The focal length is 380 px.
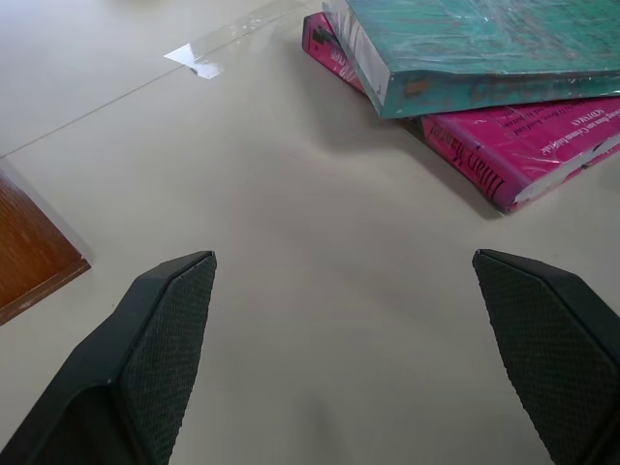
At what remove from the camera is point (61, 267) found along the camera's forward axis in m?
0.169

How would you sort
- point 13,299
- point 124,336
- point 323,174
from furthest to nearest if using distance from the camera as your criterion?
point 323,174
point 13,299
point 124,336

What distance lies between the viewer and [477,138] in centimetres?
20.9

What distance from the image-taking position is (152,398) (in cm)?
6.3

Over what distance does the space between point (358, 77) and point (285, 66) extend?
0.225 feet

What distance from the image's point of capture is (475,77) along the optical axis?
20.6 centimetres

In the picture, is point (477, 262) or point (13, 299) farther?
point (13, 299)

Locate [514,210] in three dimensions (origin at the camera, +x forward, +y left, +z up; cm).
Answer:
(20.3, -11.0, 1.3)

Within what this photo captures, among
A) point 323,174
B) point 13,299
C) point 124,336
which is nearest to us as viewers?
point 124,336

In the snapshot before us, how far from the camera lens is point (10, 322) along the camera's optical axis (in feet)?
0.501

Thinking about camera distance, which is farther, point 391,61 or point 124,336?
point 391,61

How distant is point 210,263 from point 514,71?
204mm

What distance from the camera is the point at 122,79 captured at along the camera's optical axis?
10.40 inches

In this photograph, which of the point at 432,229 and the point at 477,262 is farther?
the point at 432,229

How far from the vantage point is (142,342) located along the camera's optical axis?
0.200 feet

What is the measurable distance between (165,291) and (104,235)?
13.0 centimetres

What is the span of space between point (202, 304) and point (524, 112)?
0.223m

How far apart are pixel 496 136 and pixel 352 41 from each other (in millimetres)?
109

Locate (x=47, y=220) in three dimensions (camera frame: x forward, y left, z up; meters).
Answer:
(0.185, 0.128, 0.007)

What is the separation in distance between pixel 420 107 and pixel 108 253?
0.179 m

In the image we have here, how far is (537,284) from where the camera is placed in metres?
0.075

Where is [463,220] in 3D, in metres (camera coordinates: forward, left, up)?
(0.197, -0.079, 0.007)

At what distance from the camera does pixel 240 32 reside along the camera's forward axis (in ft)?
1.031
